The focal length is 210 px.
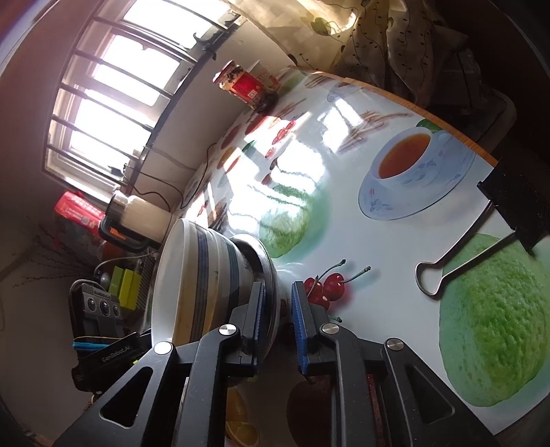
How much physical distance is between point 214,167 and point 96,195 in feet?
2.252

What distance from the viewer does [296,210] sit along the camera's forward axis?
0.199 metres

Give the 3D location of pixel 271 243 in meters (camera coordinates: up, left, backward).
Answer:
(-0.009, 0.003, -0.209)

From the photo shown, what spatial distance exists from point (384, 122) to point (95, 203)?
3.509 ft

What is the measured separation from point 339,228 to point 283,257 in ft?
0.196

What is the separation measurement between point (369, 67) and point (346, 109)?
0.285 m

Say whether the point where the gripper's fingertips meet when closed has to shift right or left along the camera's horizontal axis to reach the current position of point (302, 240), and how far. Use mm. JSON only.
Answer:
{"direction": "right", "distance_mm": 22}

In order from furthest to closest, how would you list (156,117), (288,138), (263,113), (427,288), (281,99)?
1. (156,117)
2. (263,113)
3. (281,99)
4. (288,138)
5. (427,288)

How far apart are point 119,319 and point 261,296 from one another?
0.239 meters

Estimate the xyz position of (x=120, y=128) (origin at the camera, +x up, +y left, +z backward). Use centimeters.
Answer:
(39.2, 57.4, -55.8)

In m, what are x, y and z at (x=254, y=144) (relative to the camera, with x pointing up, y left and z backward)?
(0.163, 0.037, -0.361)

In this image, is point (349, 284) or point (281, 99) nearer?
point (349, 284)

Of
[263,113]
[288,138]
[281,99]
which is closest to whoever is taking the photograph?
[288,138]

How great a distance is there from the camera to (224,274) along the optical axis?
0.384 feet

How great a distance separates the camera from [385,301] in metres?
0.105

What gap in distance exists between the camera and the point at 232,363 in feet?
0.213

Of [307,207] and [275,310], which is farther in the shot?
[307,207]

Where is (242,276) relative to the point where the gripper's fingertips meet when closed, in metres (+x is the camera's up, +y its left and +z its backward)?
(0.010, 0.021, 0.000)

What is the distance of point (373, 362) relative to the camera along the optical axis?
0.062 metres

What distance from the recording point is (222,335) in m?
0.075

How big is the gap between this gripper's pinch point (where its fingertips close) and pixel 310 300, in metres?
0.033

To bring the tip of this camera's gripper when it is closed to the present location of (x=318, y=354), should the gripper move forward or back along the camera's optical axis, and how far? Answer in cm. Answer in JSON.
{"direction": "back", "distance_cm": 6.0}

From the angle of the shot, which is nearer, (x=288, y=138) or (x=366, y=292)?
(x=366, y=292)

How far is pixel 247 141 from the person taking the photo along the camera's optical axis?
40.0cm

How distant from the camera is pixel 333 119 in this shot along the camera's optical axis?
0.208m

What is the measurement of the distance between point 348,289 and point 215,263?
8.4 centimetres

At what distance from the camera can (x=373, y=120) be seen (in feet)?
0.528
